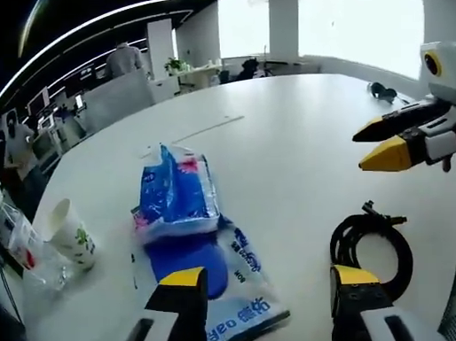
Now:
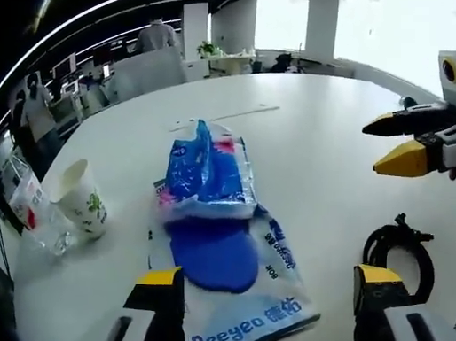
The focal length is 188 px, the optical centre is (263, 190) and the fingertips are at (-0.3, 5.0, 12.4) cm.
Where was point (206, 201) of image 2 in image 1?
[172, 221]
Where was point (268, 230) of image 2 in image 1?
[233, 239]
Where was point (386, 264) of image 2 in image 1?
[356, 255]
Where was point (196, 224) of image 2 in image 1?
[170, 243]
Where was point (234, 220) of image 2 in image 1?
[201, 234]
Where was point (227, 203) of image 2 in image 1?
[192, 220]
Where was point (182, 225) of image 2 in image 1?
[158, 245]
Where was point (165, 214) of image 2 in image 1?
[142, 238]
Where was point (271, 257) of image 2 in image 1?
[238, 263]
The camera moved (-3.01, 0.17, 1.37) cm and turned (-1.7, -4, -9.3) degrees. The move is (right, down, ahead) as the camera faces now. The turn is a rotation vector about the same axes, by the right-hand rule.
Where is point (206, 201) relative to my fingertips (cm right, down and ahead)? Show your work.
Match in image 1: (172, 221)
Lens distortion: too large to triangulate
Estimated depth ≈ 16.1 cm
Right of the camera = (x - centre x) · depth / focal length = (206 - 263) · 16.1 / 188 = -4.9 cm
Down from the camera = (y - centre y) · depth / focal length = (201 - 190) · 16.1 / 188 = 0.9 cm
Offset = (right, down, depth) - fingertips = (-4.9, 0.9, 16.1) - (-0.3, 5.0, 12.4) = (-4.6, -4.1, 3.7) cm
Would the fingertips close on that exact spot? no
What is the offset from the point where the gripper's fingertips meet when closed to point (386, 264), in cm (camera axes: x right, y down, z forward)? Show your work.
Match in image 1: (356, 255)
Lens distortion: too large to triangulate
Estimated depth ≈ 15.6 cm
Right of the camera ≈ 13.0 cm
Down from the camera ≈ 7.8 cm
Offset = (right, down, depth) - fingertips = (13.0, 7.8, 15.6) - (-0.3, 5.0, 12.4) = (13.3, 2.8, 3.2) cm
Would the fingertips close on that exact spot? no
